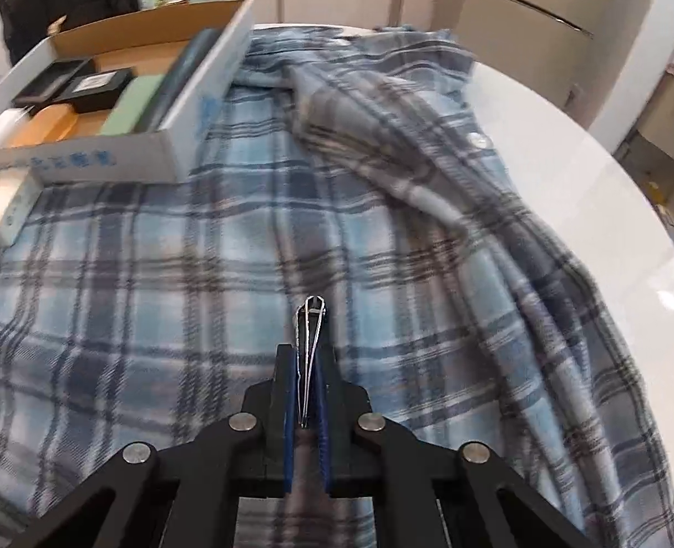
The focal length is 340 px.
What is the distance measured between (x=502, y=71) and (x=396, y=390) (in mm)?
1274

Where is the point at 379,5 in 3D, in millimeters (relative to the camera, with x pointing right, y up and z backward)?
(225, 1166, -1145)

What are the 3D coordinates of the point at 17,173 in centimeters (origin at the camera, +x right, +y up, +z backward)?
(-19.7, 6.3, -13.5)

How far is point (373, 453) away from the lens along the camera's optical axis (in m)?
0.073

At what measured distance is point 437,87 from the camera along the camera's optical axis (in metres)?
0.205

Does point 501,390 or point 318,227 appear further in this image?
point 318,227

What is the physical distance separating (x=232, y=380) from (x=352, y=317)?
0.053m

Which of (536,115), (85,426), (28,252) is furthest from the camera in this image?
(536,115)

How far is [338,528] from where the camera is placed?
0.321 feet

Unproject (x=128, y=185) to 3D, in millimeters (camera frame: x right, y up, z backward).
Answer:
(-116, 50, -161)

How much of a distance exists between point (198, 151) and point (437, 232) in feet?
0.445

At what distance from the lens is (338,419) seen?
82mm

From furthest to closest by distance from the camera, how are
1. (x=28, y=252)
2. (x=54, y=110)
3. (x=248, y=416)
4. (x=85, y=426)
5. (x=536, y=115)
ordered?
(x=536, y=115)
(x=54, y=110)
(x=28, y=252)
(x=85, y=426)
(x=248, y=416)

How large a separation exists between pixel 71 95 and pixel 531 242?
31.6 centimetres

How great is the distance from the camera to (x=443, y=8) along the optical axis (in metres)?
0.975

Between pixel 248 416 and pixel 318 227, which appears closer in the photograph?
pixel 248 416

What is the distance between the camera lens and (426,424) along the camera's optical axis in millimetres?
120

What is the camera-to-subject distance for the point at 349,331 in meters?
0.131

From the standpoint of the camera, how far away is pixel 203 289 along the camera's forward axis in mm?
137

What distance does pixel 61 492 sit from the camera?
82 millimetres

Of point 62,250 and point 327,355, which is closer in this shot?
point 327,355

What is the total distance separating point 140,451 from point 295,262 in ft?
0.331

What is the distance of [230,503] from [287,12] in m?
1.685
